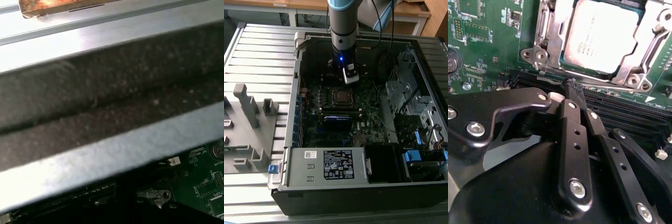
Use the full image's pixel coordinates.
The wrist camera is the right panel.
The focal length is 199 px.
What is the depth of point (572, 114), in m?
0.110
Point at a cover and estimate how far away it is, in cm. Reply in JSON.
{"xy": [546, 28], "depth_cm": 13.2}
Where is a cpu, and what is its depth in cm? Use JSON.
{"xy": [604, 36], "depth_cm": 12.6}
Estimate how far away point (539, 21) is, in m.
0.131
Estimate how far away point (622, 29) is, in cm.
12.3
